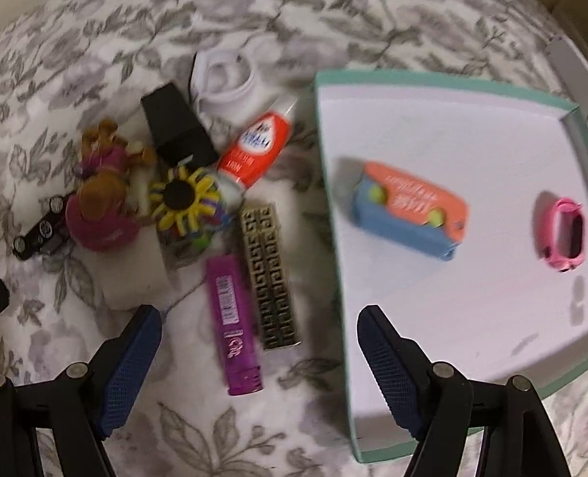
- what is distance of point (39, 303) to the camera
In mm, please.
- 164 millimetres
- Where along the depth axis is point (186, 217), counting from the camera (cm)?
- 14.4 centimetres
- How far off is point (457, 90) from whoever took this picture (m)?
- 0.189 metres
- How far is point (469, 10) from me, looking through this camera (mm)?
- 238 millimetres
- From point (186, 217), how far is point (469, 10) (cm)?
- 38.7 centimetres
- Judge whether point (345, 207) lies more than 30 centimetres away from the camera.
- no
